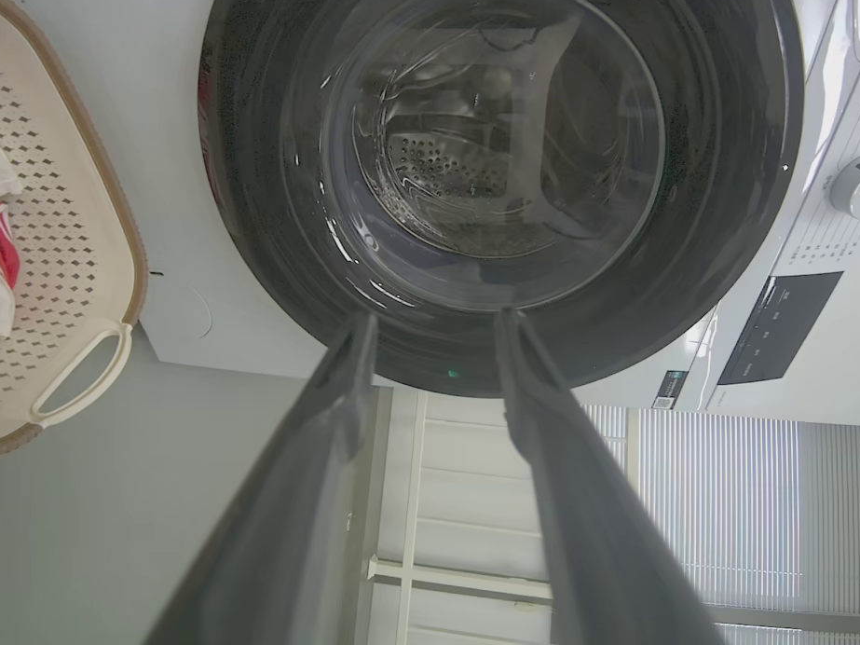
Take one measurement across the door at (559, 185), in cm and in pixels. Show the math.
Real size ≈ 48.8 cm
Edges: (211, 185), (784, 185)
Size in pixels = 784 − 211 = 573 px
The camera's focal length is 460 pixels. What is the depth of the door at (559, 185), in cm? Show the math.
Depth = focal length × real size / size in pixels = 460 × 48.8 / 573 = 39.2 cm
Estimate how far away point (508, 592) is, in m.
1.820
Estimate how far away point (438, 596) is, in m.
1.862
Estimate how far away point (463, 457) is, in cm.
202.0
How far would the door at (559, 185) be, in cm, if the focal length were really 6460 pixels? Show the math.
Depth = focal length × real size / size in pixels = 6460 × 48.8 / 573 = 550.2 cm
